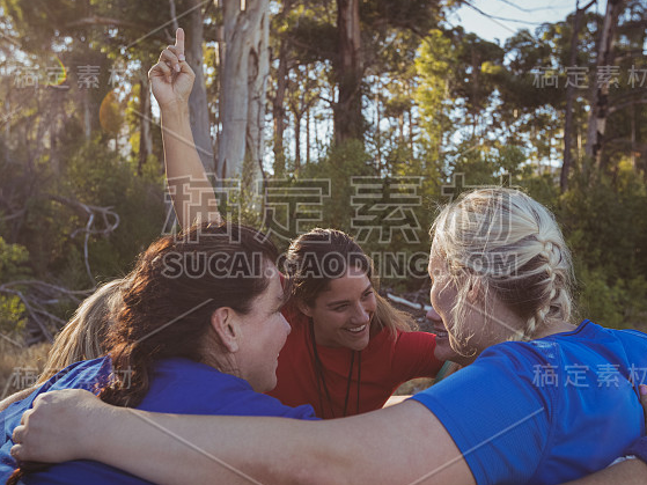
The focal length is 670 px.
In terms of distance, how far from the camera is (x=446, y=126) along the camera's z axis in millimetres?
8354

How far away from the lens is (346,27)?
13818 mm

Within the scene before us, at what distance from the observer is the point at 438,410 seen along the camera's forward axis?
4.55 ft

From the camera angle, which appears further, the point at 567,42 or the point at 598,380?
the point at 567,42

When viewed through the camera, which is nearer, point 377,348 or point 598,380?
point 598,380

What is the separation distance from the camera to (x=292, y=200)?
738 centimetres

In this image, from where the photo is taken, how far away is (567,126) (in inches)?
359

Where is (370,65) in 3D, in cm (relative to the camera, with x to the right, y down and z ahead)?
(104, -389, 1459)

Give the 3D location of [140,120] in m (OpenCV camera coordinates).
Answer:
(-6.03, -4.02, 22.12)

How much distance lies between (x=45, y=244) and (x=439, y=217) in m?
9.52

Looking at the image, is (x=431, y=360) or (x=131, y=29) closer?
(x=431, y=360)

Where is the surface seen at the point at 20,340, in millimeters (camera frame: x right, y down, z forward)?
(-2765, 896, 6181)

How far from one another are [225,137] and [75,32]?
600 centimetres

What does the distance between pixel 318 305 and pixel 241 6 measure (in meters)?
9.63

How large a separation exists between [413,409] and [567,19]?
19.3m

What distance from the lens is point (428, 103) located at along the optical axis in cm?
1250

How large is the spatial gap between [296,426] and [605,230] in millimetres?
9495

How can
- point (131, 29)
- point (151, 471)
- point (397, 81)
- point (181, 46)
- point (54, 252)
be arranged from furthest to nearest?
point (397, 81), point (131, 29), point (54, 252), point (181, 46), point (151, 471)

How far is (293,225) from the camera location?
23.2 ft

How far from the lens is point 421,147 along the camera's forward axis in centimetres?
813

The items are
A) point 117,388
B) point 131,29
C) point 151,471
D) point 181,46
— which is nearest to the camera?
point 151,471

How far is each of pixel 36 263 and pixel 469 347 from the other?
917cm

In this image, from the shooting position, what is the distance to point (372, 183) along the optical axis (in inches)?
289
